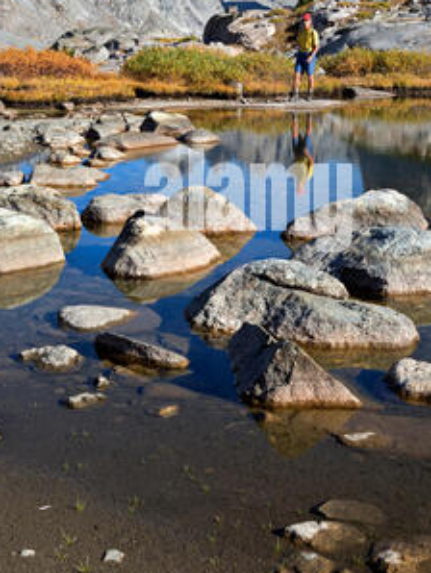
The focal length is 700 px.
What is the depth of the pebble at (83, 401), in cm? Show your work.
Opposite edges: (67, 404), (104, 394)
Physical span ≈ 33.8 cm
Span in pixels = √((104 - 67)² + (404 - 394)²) = 38 px
Depth = focal length · physical span / span in pixels = 700 · 33.8 / 38 = 622.6 cm
